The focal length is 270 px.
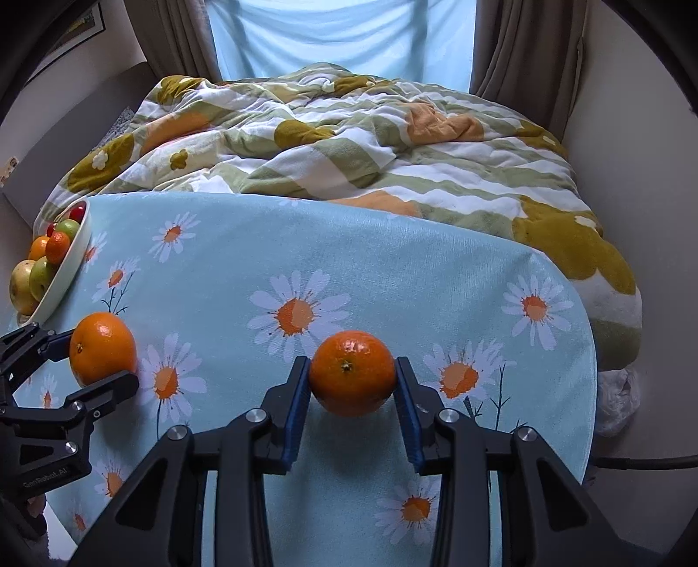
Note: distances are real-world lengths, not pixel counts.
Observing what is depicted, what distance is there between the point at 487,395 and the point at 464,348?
3.0cm

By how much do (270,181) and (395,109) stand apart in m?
0.371

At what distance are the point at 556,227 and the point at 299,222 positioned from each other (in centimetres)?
35.7

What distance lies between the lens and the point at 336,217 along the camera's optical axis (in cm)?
18.8

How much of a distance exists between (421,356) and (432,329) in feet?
0.057

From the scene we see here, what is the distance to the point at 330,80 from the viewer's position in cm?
73.6

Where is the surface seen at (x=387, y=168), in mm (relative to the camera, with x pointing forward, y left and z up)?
(509, -80, 268)

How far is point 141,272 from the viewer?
0.179 m

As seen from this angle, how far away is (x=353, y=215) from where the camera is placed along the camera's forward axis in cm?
19.0

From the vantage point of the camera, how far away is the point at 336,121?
0.619 m

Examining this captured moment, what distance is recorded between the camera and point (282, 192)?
41.4 centimetres

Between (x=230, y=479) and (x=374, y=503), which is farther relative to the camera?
(x=374, y=503)

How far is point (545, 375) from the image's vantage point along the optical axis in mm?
122

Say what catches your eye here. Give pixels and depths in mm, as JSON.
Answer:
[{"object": "smaller mandarin", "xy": [350, 370], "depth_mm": 98}, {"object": "rumpled quilt", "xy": [349, 143], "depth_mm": 438}]

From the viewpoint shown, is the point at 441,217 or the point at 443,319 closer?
the point at 443,319

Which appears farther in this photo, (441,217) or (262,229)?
(441,217)

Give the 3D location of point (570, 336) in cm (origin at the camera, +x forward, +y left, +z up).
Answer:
(12.2, -13.8, -2.4)

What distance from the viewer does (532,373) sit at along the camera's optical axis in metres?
0.125
